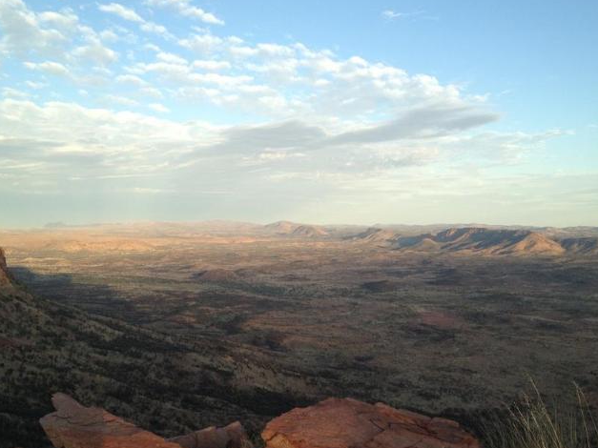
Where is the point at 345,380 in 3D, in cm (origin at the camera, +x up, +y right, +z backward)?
(-1055, 314, -2886)

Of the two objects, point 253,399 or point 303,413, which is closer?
point 303,413

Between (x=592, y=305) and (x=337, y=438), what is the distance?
61.5m

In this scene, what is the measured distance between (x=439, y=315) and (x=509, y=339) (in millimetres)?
12153

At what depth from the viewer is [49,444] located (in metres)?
14.0

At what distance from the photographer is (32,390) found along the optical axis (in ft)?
60.8

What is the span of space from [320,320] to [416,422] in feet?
138

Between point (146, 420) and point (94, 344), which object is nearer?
point (146, 420)

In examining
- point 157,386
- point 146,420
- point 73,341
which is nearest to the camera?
point 146,420

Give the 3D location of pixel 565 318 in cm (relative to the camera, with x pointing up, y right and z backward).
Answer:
(-1092, 3047, -4865)

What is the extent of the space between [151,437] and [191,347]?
26.3 metres

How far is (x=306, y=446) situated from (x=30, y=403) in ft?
49.9

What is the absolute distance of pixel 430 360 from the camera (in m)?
34.2

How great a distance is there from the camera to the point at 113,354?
1035 inches

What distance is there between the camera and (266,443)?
23.1 ft

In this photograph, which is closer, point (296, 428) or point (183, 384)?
point (296, 428)

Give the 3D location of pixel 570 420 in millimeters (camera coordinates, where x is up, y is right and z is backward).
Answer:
(-3660, 5041, -7784)

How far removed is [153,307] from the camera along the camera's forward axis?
177 ft

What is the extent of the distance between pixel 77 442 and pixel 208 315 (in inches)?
1785

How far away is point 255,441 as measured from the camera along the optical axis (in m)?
9.11

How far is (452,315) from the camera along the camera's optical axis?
5189 centimetres

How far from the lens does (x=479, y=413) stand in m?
23.4

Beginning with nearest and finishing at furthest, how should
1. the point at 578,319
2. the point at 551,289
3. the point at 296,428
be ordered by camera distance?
1. the point at 296,428
2. the point at 578,319
3. the point at 551,289
